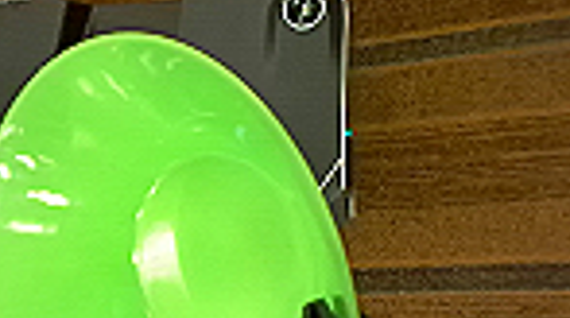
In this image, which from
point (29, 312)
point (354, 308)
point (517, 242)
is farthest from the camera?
point (517, 242)

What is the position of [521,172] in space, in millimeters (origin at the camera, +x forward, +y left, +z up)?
(637, -425, -25)

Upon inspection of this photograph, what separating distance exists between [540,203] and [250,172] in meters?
0.668

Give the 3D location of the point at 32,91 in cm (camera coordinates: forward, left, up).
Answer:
(15.2, 11.1, 3.0)

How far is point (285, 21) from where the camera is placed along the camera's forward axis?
1.460 ft

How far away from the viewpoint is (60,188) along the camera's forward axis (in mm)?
167

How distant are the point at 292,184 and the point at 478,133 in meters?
0.634

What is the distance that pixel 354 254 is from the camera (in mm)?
672

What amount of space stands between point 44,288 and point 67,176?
0.180 ft

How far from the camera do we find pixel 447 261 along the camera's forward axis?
25.37 inches

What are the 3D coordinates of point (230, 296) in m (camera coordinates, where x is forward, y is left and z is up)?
(0.162, 0.025, -0.064)

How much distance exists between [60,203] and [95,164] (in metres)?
0.025

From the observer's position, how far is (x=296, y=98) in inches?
17.00

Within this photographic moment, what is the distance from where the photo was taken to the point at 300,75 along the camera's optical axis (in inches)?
17.08

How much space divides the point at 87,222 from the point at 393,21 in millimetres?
679

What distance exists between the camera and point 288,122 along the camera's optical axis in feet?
1.425

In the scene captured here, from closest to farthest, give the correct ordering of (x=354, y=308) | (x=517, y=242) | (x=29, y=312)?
(x=354, y=308) → (x=29, y=312) → (x=517, y=242)

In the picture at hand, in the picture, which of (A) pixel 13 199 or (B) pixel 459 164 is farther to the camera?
(B) pixel 459 164

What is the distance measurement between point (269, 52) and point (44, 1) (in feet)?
1.222

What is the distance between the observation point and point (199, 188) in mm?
170

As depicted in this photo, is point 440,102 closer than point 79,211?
No

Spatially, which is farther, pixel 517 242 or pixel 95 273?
pixel 517 242

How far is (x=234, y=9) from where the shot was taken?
461 millimetres
